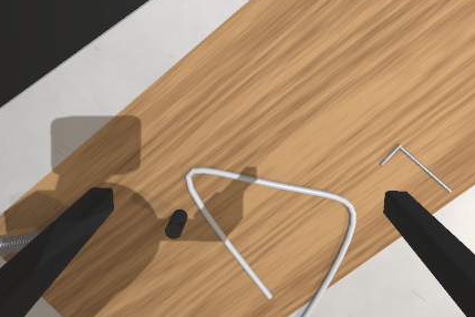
Ignoring sideways offset, the cap is ahead of the fingertips along the tool axis by 6.4 inches.
The hex key lies ahead of the gripper tips, along the gripper axis, by 7.3 inches.
Depth-wise, along the approach, the spot at (349, 305) lies in front of the fingers by 7.4 inches.
Measured against the claw, the hex key lies right.
Measured from the fingertips, the spot at (177, 249) is 9.8 inches away.
